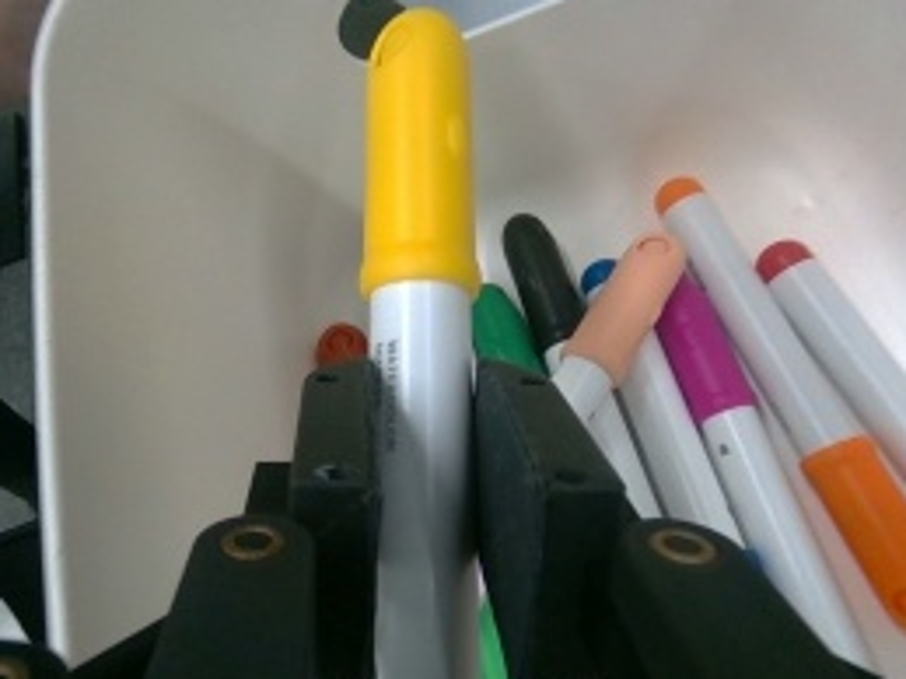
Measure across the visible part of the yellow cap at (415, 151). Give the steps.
Physical span ≈ 1.5 cm
Edges: (368, 153), (469, 149)
Span in the image = √((469 − 368)² + (153 − 149)²) = 101 px
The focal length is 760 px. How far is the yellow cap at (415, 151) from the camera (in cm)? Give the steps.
Distance = focal length × physical span / span in the image = 760 × 1.5 / 101 = 11.3 cm
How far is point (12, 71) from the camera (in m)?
0.293
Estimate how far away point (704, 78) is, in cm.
20.4
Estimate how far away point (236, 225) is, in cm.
18.0
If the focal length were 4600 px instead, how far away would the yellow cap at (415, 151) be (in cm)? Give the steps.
Distance = focal length × physical span / span in the image = 4600 × 1.5 / 101 = 68.3 cm
